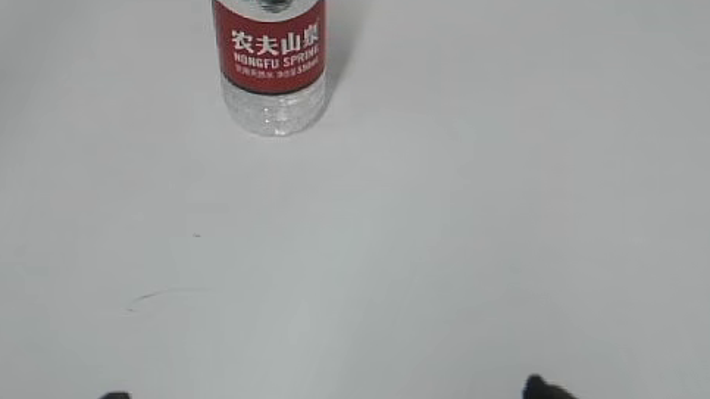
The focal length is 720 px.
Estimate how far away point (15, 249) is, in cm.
40.8
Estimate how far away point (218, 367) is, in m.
0.379
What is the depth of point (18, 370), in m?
0.371
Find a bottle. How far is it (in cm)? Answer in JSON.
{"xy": [271, 46], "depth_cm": 41.3}
